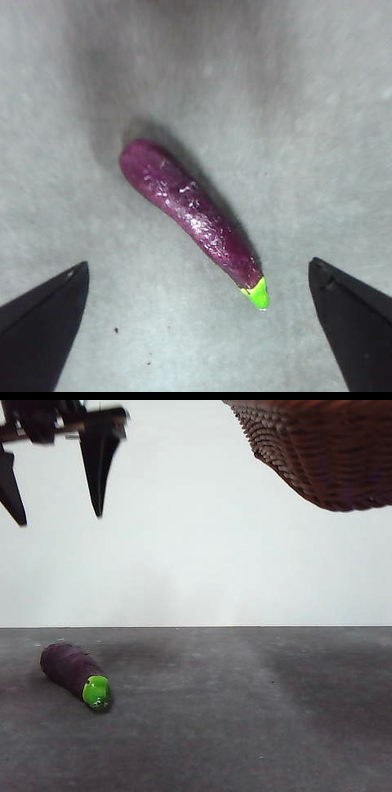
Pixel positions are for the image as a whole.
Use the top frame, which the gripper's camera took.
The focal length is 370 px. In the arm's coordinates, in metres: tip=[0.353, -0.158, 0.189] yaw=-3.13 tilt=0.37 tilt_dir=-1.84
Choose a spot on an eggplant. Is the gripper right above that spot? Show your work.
Eggplant: at (190, 216)
Spot straight below the gripper: (179, 228)
Error right in the picture ~ 0.007 m
Error up in the picture ~ 0.012 m
Picture right, in the arm's axes = (cos(yaw), sin(yaw)) = (cos(-3.13), sin(-3.13)) = (-1.000, -0.012)
Picture up, in the arm's axes = (-sin(yaw), cos(yaw)) = (0.012, -1.000)
Move = error right * picture right + error up * picture up = 0.007 * (-1.000, -0.012) + 0.012 * (0.012, -1.000) = (-0.007, -0.012) m
Target = tip + move = (0.353, -0.158) + (-0.007, -0.012) = (0.346, -0.170) m
Length of the move = sqrt((-0.007)**2 + (-0.012)**2) = 0.014 m
Lined up (within 0.02 m)? 0.014 < 0.02, so yes
